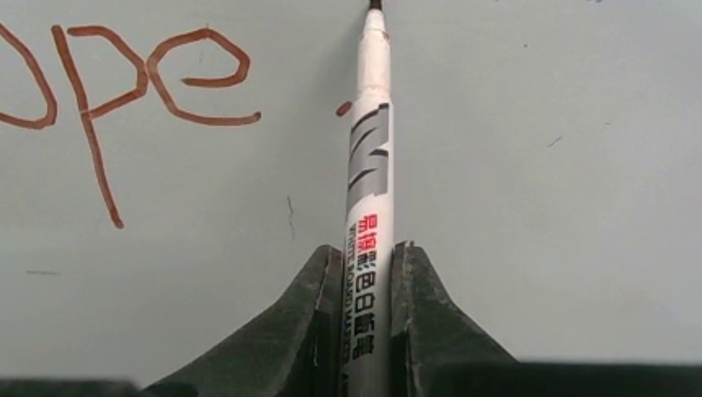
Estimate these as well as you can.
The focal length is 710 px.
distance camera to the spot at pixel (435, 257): 9.9 in
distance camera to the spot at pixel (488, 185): 9.0 in
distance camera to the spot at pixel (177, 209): 9.3 in
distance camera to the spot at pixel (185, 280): 10.3 in
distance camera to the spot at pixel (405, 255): 5.4 in
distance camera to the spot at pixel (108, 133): 8.5 in
